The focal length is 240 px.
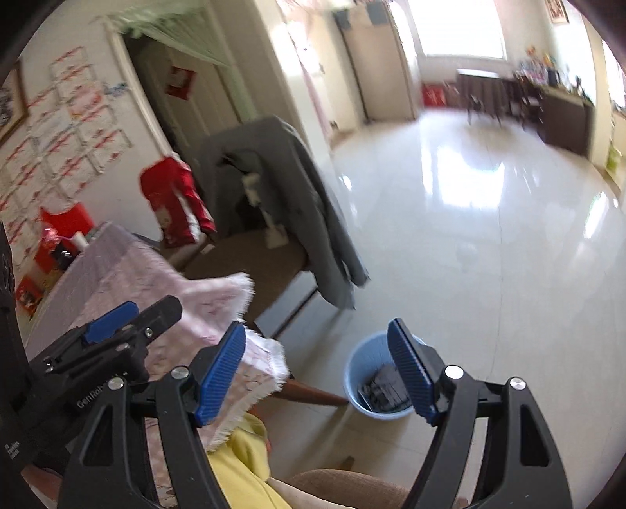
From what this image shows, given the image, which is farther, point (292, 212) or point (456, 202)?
point (456, 202)

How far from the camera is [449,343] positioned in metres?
0.77

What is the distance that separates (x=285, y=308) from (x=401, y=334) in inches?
41.39

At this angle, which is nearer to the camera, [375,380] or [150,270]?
[150,270]

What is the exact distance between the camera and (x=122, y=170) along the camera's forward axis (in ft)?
3.51

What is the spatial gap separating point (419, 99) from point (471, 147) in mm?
1430

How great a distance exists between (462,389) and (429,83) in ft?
14.32

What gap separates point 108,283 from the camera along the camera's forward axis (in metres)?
0.36

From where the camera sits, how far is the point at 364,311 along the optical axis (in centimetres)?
99.3

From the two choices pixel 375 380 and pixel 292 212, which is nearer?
pixel 292 212

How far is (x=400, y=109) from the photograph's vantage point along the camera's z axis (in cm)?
257.6

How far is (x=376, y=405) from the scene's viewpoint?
0.67 m

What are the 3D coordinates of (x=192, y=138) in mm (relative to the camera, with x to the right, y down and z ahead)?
(-1285, -1304, 2050)

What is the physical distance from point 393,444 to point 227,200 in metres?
1.05

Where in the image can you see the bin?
[354, 386]

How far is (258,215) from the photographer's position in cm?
88.2

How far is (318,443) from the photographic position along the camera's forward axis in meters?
0.66

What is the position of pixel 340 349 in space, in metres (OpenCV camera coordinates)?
(0.101, 0.341, 0.905)
